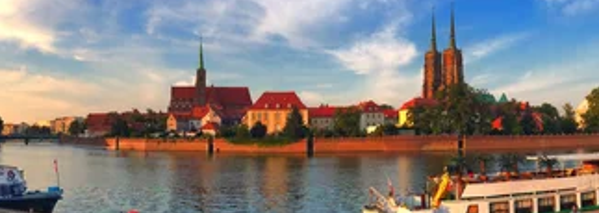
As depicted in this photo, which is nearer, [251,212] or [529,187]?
[529,187]

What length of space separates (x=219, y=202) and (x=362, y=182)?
19.1 m

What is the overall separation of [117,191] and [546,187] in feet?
133

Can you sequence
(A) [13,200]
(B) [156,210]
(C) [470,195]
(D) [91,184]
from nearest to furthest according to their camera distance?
(C) [470,195], (A) [13,200], (B) [156,210], (D) [91,184]

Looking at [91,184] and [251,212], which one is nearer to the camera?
[251,212]

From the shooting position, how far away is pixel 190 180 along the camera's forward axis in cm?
7528

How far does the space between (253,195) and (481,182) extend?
28678mm

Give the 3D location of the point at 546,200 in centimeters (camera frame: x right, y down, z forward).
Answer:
(1299, 496, 3581)

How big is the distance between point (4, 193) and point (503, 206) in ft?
103

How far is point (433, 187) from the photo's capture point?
1393 inches

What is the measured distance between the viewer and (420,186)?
65.5 metres

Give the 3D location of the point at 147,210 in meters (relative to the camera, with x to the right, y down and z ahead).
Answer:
(-11.47, 7.80, 50.65)

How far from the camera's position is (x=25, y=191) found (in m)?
45.4

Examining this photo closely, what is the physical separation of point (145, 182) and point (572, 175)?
47440 millimetres

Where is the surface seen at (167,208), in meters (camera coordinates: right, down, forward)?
(-10.15, 7.82, 51.77)

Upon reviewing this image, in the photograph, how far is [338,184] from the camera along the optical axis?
67.2 m

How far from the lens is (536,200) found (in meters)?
35.1

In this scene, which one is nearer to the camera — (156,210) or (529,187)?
(529,187)

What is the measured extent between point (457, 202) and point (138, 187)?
136ft

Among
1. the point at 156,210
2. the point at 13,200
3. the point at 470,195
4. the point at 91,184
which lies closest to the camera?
the point at 470,195

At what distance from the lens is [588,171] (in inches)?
1564

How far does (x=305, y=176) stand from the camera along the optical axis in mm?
78140

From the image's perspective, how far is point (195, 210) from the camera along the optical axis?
50.3 m
